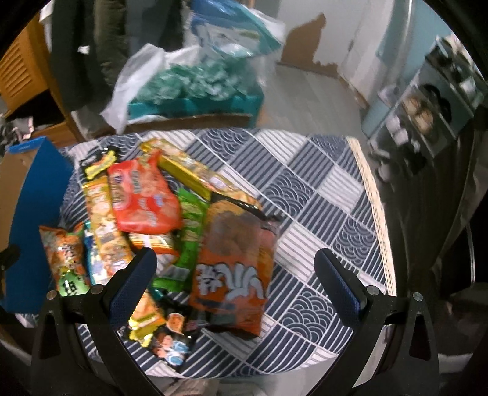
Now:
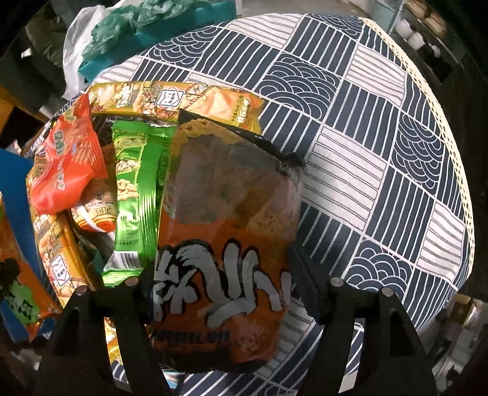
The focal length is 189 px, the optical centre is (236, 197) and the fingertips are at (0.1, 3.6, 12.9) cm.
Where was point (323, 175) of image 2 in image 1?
[288, 250]
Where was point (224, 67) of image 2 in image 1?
[247, 169]
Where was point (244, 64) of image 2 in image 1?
[259, 170]
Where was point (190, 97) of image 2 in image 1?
[229, 189]
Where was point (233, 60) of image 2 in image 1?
[253, 165]
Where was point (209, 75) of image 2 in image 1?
[237, 172]
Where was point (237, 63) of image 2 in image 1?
[256, 168]
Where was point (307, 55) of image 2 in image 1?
[299, 171]
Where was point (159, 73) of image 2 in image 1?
[205, 156]
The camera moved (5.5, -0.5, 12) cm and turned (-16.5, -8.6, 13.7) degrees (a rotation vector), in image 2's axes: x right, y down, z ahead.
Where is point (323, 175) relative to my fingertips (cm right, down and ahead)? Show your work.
In image 1: (288, 250)
Lens distortion: small
Corrected for the turn = (288, 250) rotated by (16.5, 8.6, -13.7) degrees = (323, 179)
Parallax in y = 179 - 175 = 4 px, too small to triangulate
Estimated depth: about 14.2 cm
Right of the camera: about 7.1 cm
Down from the camera: about -1.8 cm
From the fingertips = (right, down, depth) - fingertips = (7.1, -1.8, 14.2) - (0.1, 3.6, 12.9) = (7.0, -5.4, 1.3) cm
Between the fingers? no
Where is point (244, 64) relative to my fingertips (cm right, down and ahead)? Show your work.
In image 1: (259, 170)
Lens distortion: too large to triangulate
Estimated depth: about 16.1 cm
Right of the camera: about 0.8 cm
Down from the camera: about -13.8 cm
From the fingertips = (right, down, depth) - fingertips = (0.8, -13.8, 16.1) - (0.1, 3.6, 12.9) = (0.7, -17.4, 3.2) cm
Between the fingers? no
